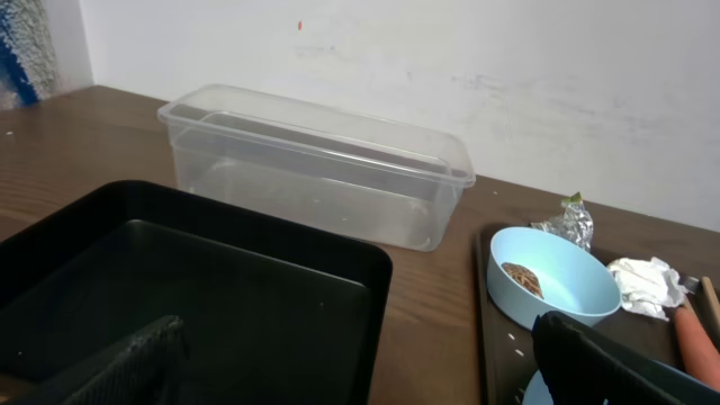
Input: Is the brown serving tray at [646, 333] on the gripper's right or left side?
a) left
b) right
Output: b) right
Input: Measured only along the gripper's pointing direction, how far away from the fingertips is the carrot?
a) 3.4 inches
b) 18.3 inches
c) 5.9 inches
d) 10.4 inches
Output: c) 5.9 inches
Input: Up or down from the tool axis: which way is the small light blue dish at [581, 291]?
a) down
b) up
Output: a) down
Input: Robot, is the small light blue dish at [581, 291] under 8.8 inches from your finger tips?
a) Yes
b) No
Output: b) No
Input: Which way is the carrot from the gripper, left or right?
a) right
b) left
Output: a) right
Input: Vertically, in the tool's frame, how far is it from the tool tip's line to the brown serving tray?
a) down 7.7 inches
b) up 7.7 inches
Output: a) down 7.7 inches
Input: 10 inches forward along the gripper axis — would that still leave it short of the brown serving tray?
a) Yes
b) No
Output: b) No
